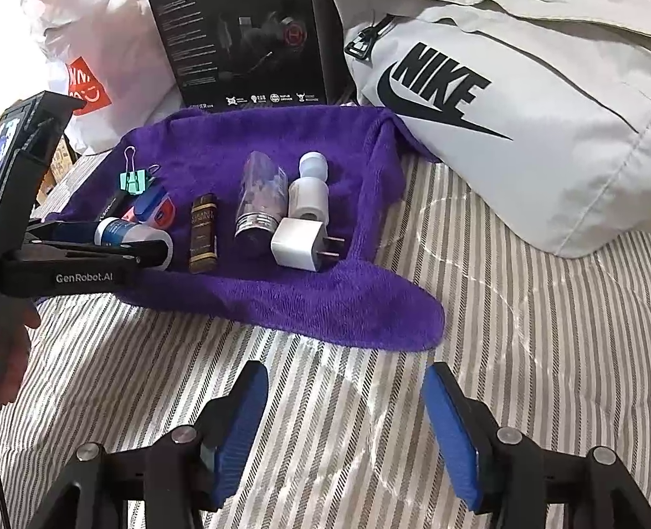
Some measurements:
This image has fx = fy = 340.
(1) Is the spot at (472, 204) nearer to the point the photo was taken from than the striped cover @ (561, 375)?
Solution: No.
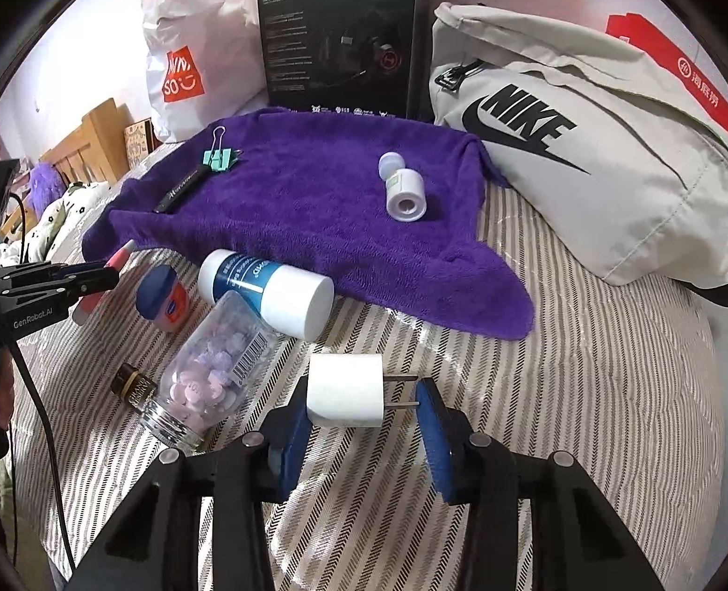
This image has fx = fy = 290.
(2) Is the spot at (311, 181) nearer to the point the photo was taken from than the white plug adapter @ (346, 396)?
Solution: No.
